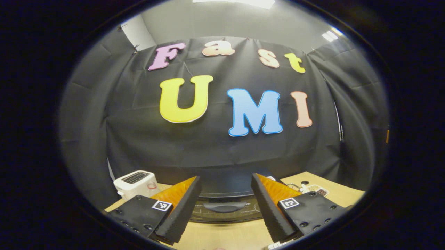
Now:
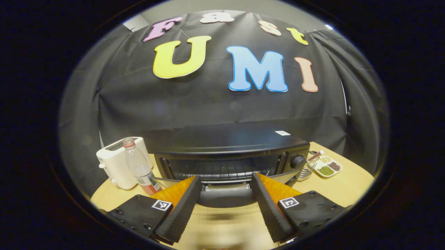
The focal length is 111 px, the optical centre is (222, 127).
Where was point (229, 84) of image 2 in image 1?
[229, 130]
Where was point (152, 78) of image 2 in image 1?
[160, 118]
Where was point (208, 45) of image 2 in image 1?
[210, 87]
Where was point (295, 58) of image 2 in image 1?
[291, 93]
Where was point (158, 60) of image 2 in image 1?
[164, 100]
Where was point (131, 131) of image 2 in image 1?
[140, 164]
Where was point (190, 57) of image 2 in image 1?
[194, 101]
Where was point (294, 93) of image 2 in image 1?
[288, 131]
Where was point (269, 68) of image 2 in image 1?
[266, 111]
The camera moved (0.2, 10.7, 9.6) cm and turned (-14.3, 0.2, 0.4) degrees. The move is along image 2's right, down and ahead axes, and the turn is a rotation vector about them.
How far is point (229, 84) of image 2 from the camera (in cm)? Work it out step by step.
In image 1: (229, 130)
Lens distortion: too large to triangulate
Depth by eye ≈ 52.6 cm
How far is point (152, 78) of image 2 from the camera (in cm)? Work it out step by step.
In image 1: (160, 118)
Lens distortion: too large to triangulate
Depth by eye ≈ 47.0 cm
